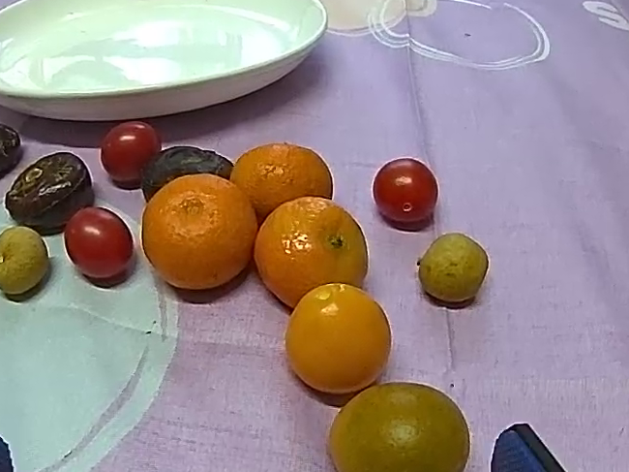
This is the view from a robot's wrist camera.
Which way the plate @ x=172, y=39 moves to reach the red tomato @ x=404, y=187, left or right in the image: right.
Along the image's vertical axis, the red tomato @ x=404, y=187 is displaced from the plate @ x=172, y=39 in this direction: down.
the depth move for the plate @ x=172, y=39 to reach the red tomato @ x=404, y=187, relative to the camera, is closer
